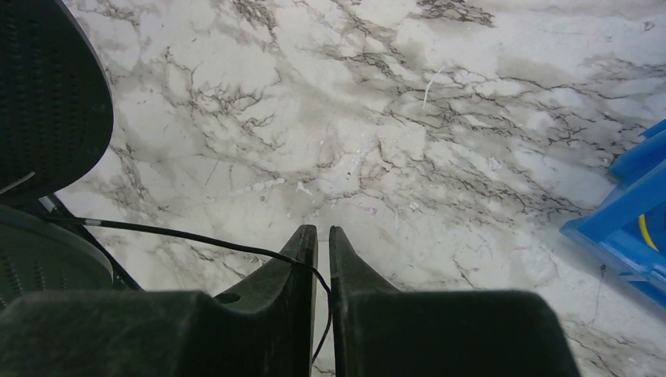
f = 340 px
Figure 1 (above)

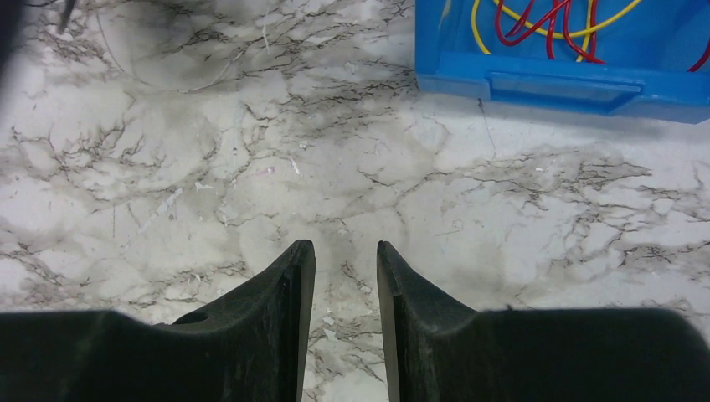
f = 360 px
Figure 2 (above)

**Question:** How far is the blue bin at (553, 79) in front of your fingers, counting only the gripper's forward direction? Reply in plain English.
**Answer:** Estimated 0.088 m.

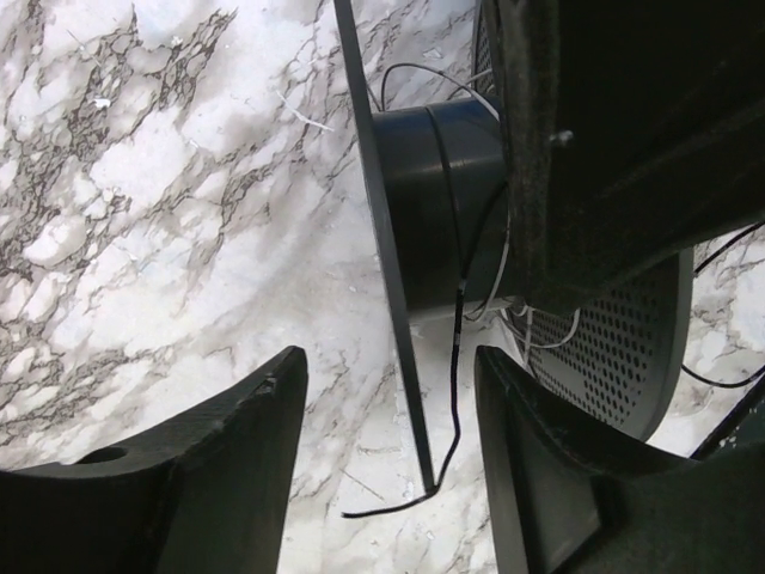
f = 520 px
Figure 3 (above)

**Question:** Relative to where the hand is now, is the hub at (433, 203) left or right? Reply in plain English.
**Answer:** From what I can see, right.

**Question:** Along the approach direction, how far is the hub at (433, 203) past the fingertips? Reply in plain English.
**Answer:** Around 0.048 m forward.

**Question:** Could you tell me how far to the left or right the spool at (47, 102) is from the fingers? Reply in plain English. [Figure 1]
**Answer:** 0.087 m to the left or so.

